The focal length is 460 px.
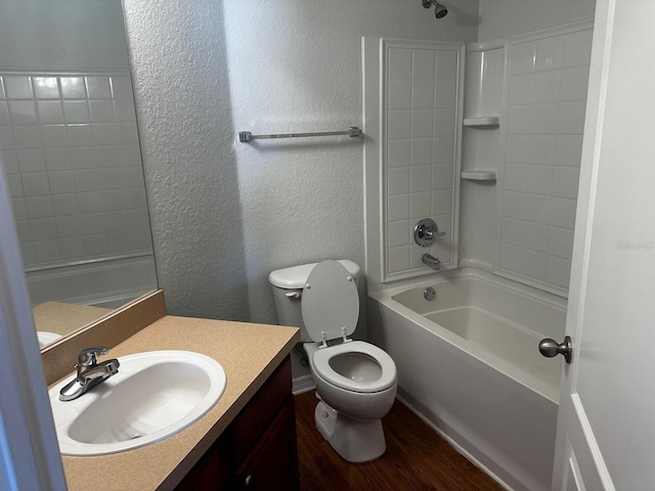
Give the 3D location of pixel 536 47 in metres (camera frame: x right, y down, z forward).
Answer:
(1.04, -0.98, 2.28)

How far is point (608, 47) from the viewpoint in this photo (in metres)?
0.84

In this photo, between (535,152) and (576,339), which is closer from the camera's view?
(576,339)

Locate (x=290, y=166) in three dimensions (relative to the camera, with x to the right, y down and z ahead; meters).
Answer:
(-0.18, -0.38, 2.23)

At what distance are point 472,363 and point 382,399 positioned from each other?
1.32ft

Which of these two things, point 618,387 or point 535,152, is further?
point 535,152

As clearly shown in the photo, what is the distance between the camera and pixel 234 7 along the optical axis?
197cm

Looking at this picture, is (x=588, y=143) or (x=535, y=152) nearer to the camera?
(x=588, y=143)

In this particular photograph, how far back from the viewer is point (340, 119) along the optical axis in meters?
2.29

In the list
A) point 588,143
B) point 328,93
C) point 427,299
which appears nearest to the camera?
point 588,143

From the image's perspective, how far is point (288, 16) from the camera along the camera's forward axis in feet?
6.81

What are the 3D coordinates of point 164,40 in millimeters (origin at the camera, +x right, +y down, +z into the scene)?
(-613, -771, 1729)

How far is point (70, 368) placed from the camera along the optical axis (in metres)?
1.31

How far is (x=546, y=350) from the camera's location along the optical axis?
3.36 feet

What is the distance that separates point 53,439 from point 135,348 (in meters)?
1.03

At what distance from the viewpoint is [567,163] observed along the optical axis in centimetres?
223

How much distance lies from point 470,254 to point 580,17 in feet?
4.43

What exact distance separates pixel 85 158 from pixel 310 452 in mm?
1538

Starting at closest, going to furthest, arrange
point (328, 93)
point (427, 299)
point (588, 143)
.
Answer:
point (588, 143) < point (328, 93) < point (427, 299)

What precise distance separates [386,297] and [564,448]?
1.48 m

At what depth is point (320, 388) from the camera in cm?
197

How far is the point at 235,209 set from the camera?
7.00ft

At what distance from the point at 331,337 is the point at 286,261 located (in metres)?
0.44
